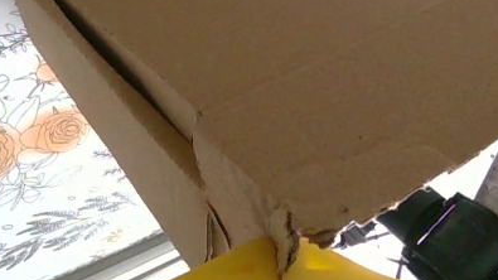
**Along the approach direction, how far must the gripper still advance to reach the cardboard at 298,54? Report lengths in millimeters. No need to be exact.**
38 mm

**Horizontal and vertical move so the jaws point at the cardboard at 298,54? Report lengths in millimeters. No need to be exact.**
right 4 mm, then up 27 mm

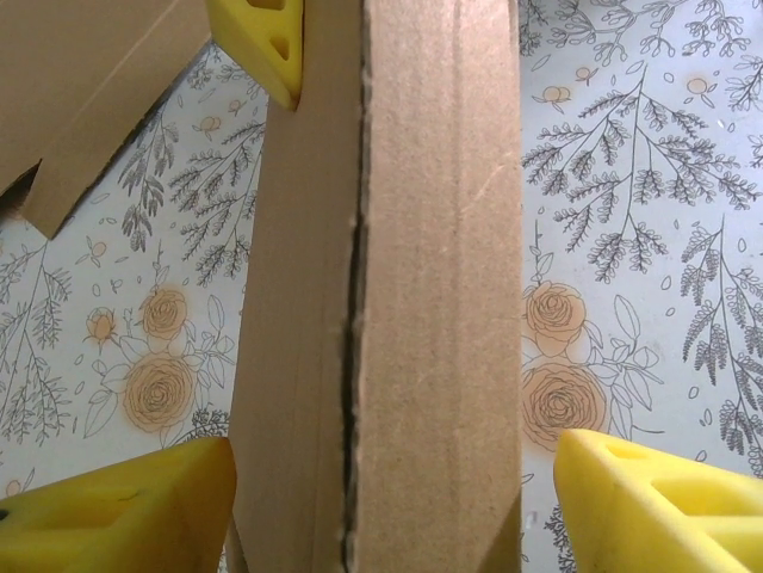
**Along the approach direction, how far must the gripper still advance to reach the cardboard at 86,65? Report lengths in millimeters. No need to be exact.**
268 mm

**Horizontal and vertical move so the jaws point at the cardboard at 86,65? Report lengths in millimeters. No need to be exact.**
left 201 mm, then up 71 mm

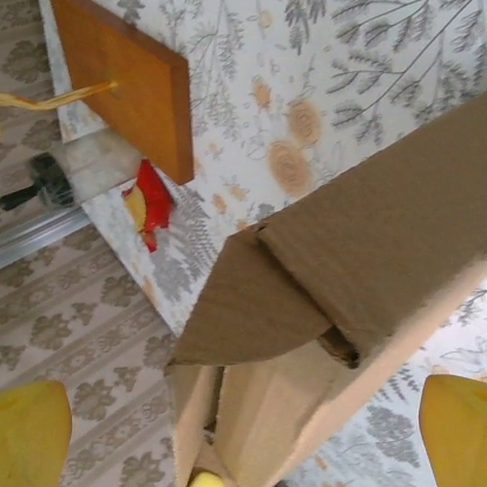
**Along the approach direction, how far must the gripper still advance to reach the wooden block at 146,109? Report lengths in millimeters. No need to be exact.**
342 mm

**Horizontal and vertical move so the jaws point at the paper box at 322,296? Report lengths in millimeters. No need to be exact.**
right 18 mm, then up 12 mm

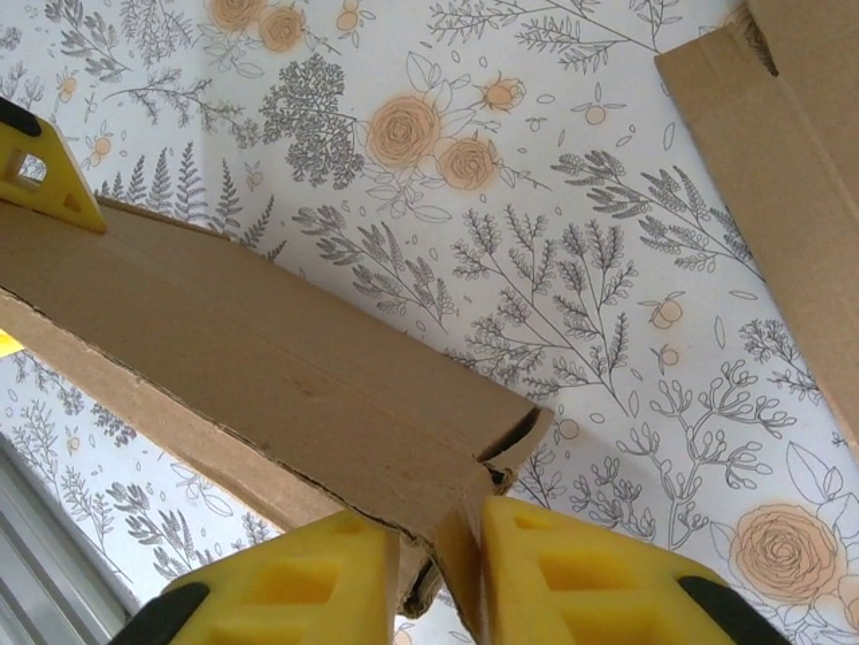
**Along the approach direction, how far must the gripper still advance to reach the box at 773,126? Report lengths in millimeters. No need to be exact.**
160 mm

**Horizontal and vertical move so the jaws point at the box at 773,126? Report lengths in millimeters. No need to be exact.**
right 142 mm, then up 54 mm

